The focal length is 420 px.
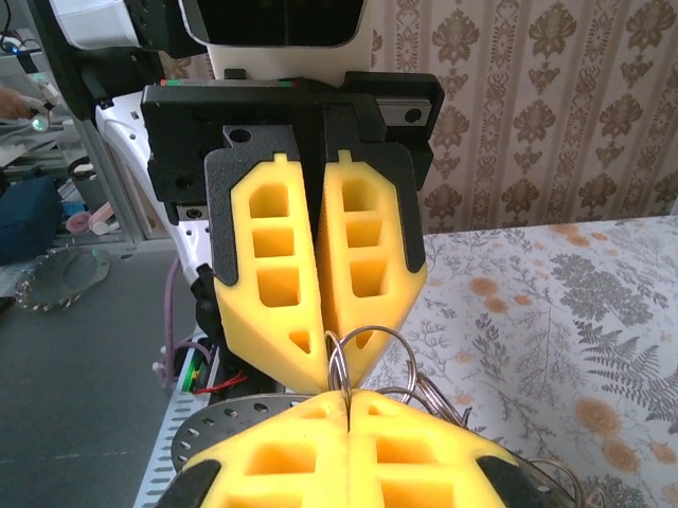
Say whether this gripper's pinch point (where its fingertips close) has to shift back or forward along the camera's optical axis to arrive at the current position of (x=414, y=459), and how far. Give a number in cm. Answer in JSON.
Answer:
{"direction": "back", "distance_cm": 2.1}

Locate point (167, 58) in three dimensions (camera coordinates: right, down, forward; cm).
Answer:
(-25.3, -28.4, 59.6)

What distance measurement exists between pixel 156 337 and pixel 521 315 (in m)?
0.48

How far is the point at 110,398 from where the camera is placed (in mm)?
473

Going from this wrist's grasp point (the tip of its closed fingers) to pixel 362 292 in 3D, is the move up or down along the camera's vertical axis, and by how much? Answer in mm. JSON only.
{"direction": "up", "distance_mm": 25}

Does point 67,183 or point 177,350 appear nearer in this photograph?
point 177,350

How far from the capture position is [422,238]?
11.6 cm

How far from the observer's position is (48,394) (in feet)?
1.59

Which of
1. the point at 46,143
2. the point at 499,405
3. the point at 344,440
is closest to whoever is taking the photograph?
the point at 344,440

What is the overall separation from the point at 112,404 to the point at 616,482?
515 millimetres

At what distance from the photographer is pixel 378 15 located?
579 mm

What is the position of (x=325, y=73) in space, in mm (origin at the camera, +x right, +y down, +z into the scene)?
(-6, -62, 143)

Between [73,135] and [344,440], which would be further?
[73,135]

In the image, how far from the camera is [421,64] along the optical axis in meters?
0.62

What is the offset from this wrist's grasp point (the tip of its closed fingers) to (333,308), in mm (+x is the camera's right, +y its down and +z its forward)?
(-4, -21, 16)

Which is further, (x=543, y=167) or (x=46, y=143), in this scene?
(x=46, y=143)

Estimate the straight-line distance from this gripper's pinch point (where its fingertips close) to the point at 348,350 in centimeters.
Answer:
1.5

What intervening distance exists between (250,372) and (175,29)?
0.36 metres

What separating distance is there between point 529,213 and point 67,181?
3.343 feet

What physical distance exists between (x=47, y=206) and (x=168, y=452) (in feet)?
1.97

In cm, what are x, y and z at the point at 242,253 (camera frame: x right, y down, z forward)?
(-2.5, 0.0, 10.4)

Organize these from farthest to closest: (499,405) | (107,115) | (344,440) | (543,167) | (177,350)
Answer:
(543,167)
(177,350)
(499,405)
(107,115)
(344,440)

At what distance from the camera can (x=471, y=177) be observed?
728mm

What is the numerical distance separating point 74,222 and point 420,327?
70.2cm

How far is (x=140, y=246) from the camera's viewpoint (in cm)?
73.6

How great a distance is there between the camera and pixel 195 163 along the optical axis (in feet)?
0.44

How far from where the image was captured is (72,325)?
0.58 meters
